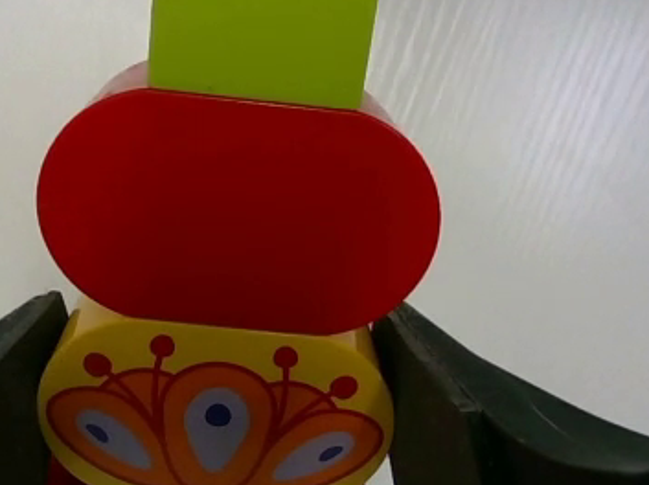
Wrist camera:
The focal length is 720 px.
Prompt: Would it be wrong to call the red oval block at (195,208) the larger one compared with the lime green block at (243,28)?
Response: No

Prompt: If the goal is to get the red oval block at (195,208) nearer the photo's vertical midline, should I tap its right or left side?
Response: Left

